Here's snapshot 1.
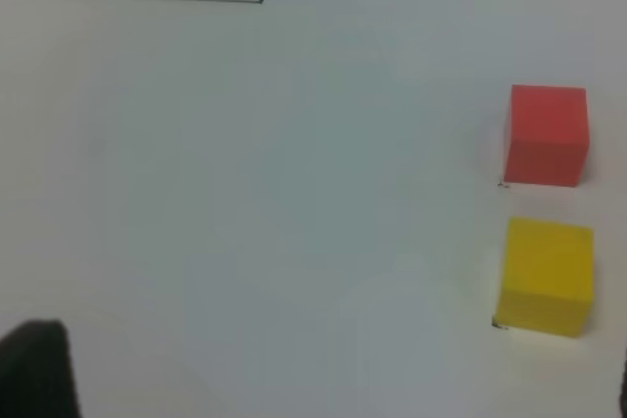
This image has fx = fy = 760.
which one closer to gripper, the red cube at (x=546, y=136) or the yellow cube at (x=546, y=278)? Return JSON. {"result": "yellow cube"}
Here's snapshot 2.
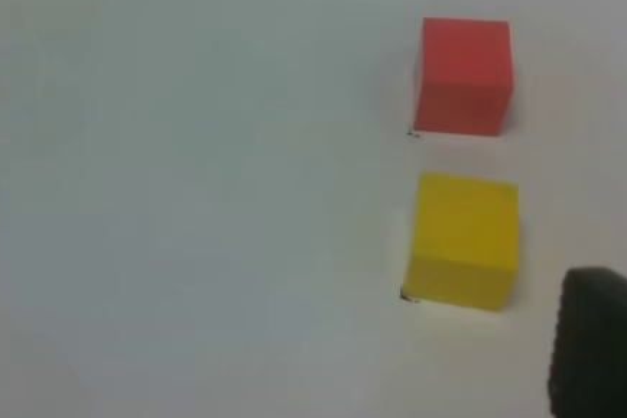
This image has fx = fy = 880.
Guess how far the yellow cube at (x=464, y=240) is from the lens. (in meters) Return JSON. {"result_m": 0.354}
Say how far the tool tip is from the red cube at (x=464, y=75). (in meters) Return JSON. {"result_m": 0.312}
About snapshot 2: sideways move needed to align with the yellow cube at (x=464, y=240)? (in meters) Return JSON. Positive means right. {"right_m": 0.110}
